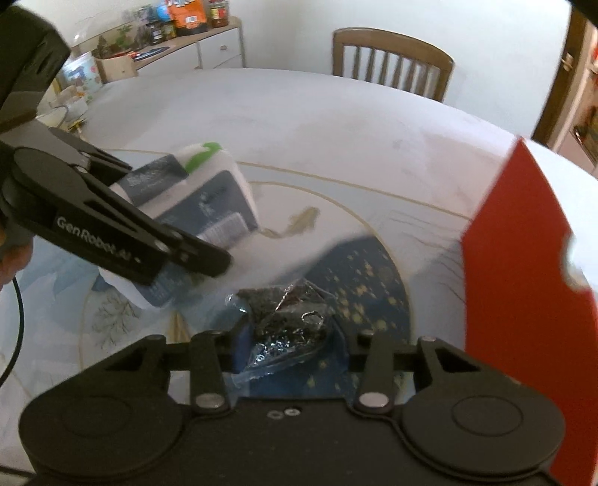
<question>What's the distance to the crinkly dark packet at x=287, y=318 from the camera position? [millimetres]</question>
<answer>134 millimetres.</answer>
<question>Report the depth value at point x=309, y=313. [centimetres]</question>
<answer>13.5 centimetres.</answer>
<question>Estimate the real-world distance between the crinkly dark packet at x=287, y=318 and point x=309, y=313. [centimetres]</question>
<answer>1.1 centimetres.</answer>
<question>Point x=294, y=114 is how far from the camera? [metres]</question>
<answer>0.331 metres.</answer>
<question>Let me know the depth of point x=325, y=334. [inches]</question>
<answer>5.2 inches.</answer>
